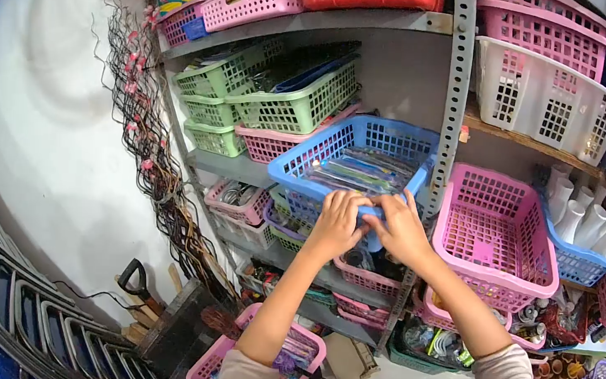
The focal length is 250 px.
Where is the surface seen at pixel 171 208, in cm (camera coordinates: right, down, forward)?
(-56.6, 7.1, 98.1)

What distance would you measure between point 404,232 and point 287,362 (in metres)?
0.530

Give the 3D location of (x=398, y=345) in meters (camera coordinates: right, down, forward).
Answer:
(0.471, 0.787, 1.042)

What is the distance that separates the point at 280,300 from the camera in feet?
1.309

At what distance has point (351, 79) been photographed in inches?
31.82

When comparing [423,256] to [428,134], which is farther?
[428,134]

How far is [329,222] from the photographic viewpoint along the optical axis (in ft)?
1.377

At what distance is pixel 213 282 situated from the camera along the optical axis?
1264 mm

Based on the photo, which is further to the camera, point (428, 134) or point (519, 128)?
point (428, 134)

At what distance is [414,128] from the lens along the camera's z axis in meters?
0.683

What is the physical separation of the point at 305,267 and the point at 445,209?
336 millimetres

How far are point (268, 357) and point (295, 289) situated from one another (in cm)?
13.9

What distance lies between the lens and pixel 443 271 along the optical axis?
0.322m

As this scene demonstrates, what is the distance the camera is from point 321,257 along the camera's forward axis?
41.1 centimetres

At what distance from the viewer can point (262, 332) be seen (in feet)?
1.268

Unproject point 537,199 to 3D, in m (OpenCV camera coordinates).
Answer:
(0.678, 0.013, 0.502)

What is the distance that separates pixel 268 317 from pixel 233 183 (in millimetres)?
837

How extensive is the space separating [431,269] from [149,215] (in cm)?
101.1

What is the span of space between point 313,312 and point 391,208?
1165 mm

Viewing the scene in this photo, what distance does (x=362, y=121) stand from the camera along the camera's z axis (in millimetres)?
763
